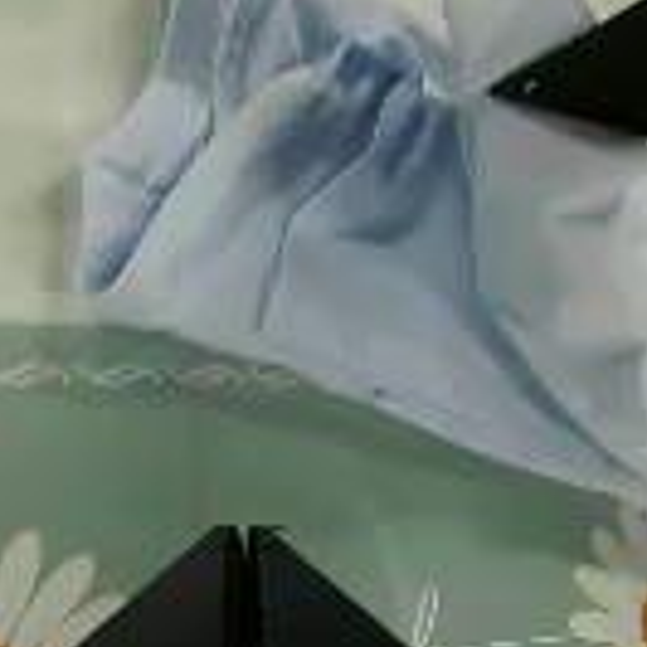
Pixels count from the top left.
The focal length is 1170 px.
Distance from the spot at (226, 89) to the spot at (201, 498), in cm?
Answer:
16 cm
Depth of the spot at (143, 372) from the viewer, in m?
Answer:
0.42 m
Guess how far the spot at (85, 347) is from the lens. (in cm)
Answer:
41 cm
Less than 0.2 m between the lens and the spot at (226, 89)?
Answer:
No
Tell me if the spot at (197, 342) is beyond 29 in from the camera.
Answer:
No
